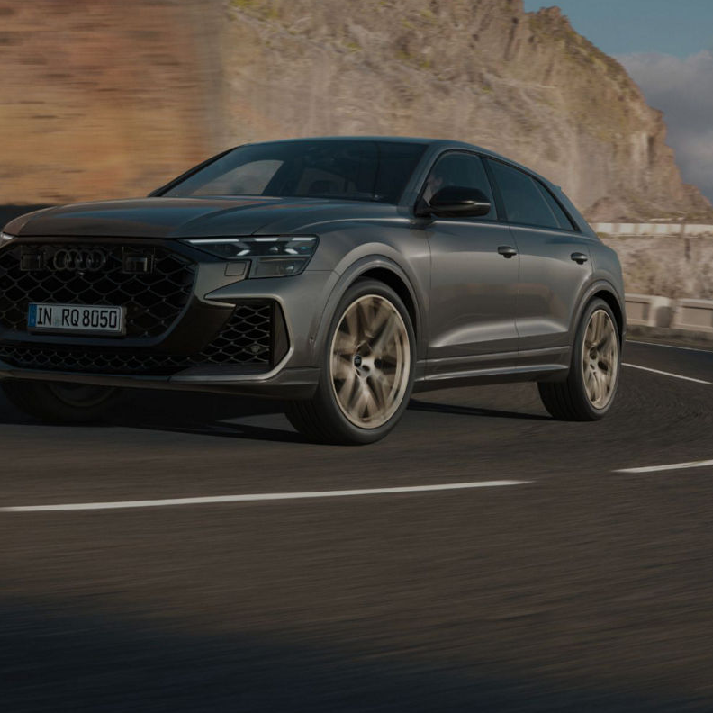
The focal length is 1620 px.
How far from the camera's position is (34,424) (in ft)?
30.1

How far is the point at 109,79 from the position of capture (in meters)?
18.5

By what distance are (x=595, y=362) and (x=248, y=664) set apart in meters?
7.36

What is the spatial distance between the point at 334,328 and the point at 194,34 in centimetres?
1220

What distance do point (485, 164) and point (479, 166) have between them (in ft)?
0.31

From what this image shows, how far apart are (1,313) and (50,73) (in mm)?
9888

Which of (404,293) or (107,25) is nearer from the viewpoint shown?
(404,293)

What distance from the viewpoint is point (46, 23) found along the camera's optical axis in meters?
18.2

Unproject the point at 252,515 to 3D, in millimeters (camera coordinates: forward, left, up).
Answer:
(6285, 402, -613)

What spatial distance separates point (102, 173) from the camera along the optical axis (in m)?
17.8

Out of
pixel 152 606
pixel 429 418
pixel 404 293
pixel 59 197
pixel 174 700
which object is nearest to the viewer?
pixel 174 700

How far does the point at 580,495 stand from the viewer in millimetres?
7420

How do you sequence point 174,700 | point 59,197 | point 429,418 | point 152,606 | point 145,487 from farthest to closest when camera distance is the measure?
point 59,197 → point 429,418 → point 145,487 → point 152,606 → point 174,700

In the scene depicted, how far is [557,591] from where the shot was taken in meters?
5.22

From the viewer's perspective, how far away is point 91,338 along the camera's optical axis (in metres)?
8.20

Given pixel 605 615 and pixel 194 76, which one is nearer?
pixel 605 615

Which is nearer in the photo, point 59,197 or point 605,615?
point 605,615

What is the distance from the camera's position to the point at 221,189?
9685 mm

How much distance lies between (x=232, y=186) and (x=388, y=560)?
455 centimetres

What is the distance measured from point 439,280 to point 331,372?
119 centimetres

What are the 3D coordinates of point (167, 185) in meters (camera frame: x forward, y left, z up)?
(9.88, 1.15, 1.04)

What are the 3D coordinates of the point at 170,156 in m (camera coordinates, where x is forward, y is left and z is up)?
(18.79, 2.17, 2.33)

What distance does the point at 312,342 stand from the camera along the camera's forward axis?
26.9ft
